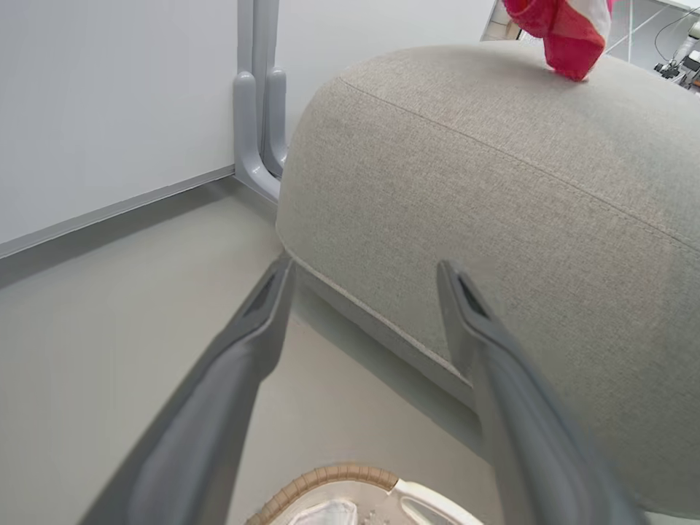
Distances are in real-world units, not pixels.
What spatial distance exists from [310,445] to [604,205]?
34.6 cm

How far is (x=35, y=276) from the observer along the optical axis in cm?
42.8

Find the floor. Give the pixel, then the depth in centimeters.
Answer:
(34, 402), 33.8 centimeters

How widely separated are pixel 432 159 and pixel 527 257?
0.363ft

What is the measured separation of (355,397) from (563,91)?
0.385m

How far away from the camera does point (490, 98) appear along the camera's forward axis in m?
0.310

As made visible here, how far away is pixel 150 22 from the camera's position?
394mm

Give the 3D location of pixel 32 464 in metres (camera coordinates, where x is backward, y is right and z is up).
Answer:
(-0.304, -0.278, -0.178)

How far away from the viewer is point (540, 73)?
342 millimetres

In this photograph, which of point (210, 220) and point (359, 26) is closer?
point (210, 220)

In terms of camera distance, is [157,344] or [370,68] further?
[157,344]

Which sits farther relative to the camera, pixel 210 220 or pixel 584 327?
pixel 210 220

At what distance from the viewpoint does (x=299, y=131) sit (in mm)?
376

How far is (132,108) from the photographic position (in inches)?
17.03

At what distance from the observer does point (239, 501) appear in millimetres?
324

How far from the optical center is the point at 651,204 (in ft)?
0.805

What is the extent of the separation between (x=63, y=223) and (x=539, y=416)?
562 millimetres

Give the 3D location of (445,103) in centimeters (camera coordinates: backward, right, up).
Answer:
(-31.1, 8.5, 14.2)
